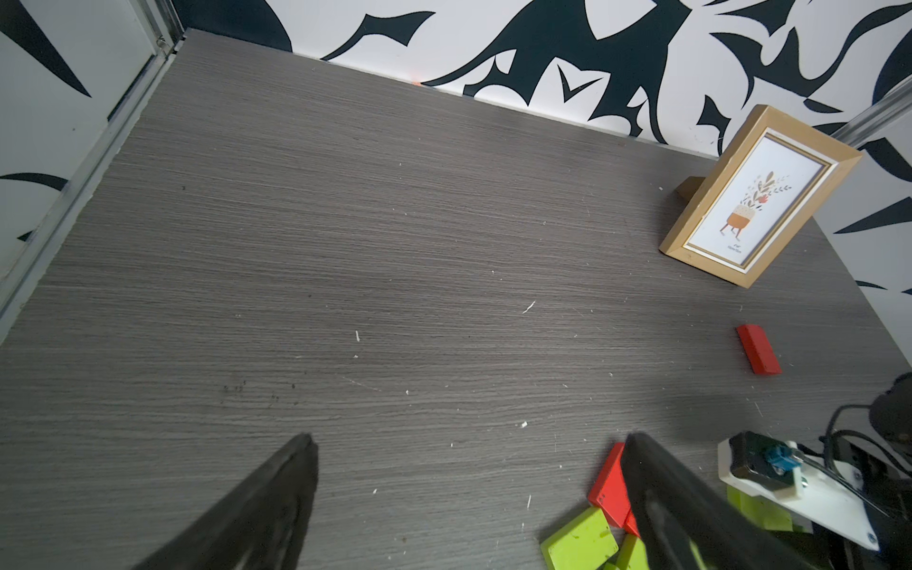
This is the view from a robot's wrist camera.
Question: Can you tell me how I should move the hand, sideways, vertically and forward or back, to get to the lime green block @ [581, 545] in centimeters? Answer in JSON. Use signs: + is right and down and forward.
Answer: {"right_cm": 9.4, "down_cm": 21.3, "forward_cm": 7.5}

